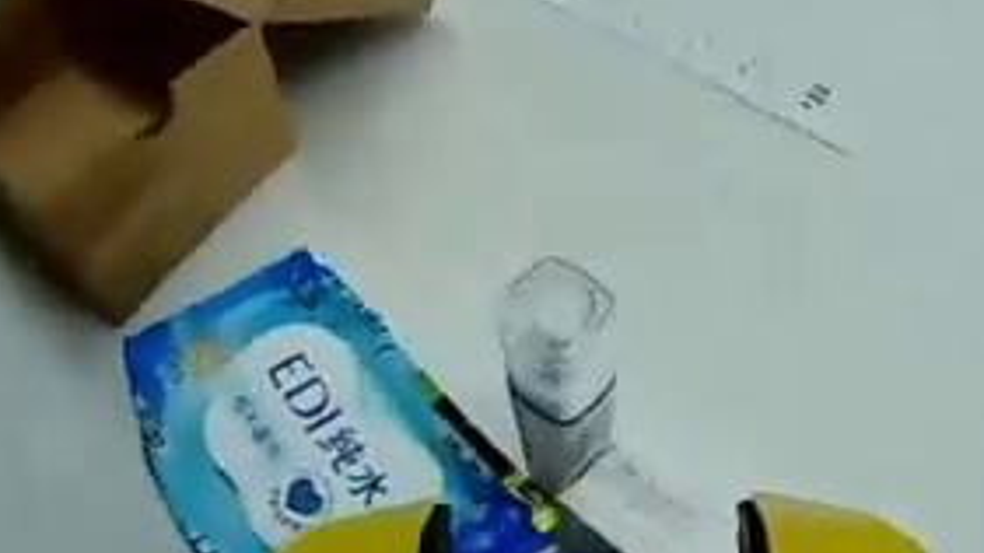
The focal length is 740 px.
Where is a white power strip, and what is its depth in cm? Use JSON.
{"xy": [702, 61], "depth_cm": 46.5}
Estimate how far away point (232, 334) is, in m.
0.282
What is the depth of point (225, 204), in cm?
37.3
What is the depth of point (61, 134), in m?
0.426
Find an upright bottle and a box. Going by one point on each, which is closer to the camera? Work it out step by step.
Upright bottle: pixel (558, 358), depth: about 19.9 cm
Box: pixel (127, 110), depth: about 44.1 cm
Comparison: 19.9 < 44.1
Answer: upright bottle
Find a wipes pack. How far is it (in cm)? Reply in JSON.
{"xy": [309, 425], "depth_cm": 25.7}
